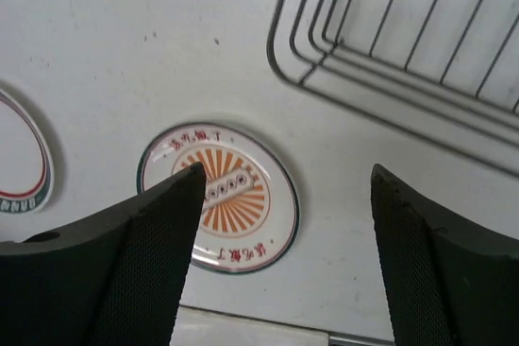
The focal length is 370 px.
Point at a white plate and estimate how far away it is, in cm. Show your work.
Position in the image: (248, 224)
Edge pixels: (172, 129), (274, 261)
Size in pixels = √((274 − 172)² + (261 − 129)²) = 167 px
True size ≈ 17.8 cm
Depth = focal length × true size ÷ size in pixels = 370 × 17.8 ÷ 167 = 39.4 cm
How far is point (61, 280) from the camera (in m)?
0.061
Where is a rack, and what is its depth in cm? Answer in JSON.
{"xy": [451, 29], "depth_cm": 30.0}
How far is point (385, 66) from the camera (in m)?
0.321
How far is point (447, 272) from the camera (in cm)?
7.0
